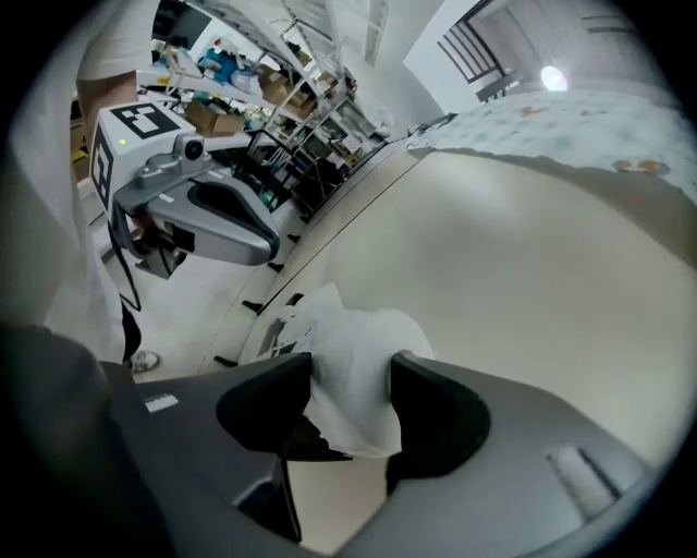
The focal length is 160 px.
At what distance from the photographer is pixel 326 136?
2651 mm

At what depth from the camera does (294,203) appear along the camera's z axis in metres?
2.537

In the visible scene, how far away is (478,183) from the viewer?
0.195 m

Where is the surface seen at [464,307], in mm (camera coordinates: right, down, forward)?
(105, 30, 128)

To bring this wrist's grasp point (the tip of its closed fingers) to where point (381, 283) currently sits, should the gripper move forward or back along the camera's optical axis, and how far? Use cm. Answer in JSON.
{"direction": "forward", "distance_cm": 13.7}

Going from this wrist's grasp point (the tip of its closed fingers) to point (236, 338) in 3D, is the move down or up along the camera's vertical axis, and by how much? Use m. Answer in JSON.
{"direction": "down", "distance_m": 0.367}

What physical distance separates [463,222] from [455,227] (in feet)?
0.038

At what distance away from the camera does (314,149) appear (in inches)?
110.48

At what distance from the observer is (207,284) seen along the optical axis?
3.096ft

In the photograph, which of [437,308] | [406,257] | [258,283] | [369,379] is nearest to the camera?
[369,379]

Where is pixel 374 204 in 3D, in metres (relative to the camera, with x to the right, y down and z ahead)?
(0.093, -0.241, 0.539)

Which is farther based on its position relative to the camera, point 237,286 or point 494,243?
point 237,286

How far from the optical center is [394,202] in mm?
411

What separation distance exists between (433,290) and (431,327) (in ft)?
0.140

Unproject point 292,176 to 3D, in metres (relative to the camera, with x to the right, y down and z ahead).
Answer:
(-0.888, -1.590, 2.366)

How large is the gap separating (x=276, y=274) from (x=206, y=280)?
61.9 cm

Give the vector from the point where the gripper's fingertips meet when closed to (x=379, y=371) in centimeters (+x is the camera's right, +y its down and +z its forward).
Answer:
(2.7, 0.7, -1.5)

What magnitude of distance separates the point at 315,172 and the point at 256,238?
8.652ft

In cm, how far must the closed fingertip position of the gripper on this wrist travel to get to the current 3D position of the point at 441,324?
9.9

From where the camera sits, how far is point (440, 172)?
31.2 centimetres

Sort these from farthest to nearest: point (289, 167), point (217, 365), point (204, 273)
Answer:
1. point (289, 167)
2. point (204, 273)
3. point (217, 365)

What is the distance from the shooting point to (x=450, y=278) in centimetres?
15.7

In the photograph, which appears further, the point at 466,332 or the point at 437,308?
the point at 437,308

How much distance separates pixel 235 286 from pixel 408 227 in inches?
50.31

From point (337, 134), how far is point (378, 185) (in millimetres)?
3025

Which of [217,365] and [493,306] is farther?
[217,365]

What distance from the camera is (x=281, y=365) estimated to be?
0.070 meters
